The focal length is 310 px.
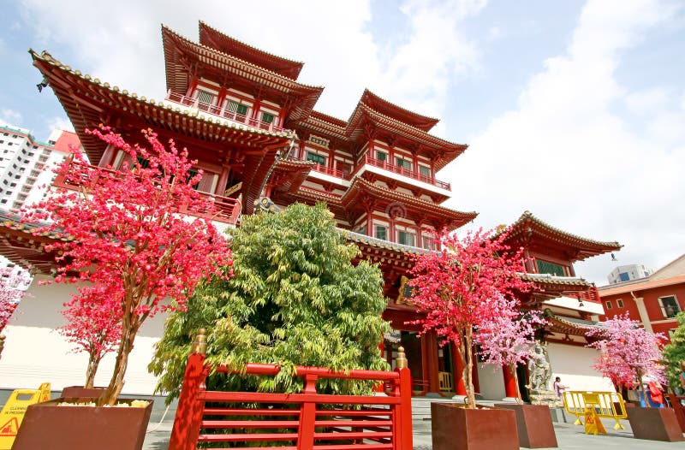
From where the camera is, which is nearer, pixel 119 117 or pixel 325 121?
pixel 119 117

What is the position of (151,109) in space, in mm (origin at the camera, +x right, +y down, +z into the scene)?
(-5718, -3467, 9383)

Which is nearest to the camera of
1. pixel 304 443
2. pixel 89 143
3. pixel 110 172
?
pixel 304 443

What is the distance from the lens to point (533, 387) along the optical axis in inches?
471

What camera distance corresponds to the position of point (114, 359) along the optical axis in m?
7.71

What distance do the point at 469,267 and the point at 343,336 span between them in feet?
9.75

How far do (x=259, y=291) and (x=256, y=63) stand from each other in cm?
1822

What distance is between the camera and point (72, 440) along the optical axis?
106 inches

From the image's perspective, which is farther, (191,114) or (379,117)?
(379,117)

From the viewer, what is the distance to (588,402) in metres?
9.16

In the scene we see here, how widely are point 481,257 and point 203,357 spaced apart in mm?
5314

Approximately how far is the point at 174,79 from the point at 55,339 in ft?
47.8

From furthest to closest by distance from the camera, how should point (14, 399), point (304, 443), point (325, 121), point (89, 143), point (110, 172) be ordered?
point (325, 121), point (89, 143), point (110, 172), point (14, 399), point (304, 443)

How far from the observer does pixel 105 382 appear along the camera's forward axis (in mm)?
7590

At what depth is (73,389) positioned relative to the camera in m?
6.29

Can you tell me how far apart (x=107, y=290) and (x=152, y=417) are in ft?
17.5

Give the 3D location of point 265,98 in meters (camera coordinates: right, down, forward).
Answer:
(-4.41, -7.20, 17.89)

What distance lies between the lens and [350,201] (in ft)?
65.2

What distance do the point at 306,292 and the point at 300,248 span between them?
703 mm

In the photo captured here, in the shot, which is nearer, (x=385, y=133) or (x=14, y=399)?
(x=14, y=399)

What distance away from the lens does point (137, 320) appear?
3805 millimetres

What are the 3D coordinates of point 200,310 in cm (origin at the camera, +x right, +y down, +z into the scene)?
(-194, 118, 430)

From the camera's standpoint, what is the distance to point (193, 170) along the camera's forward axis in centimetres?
1103
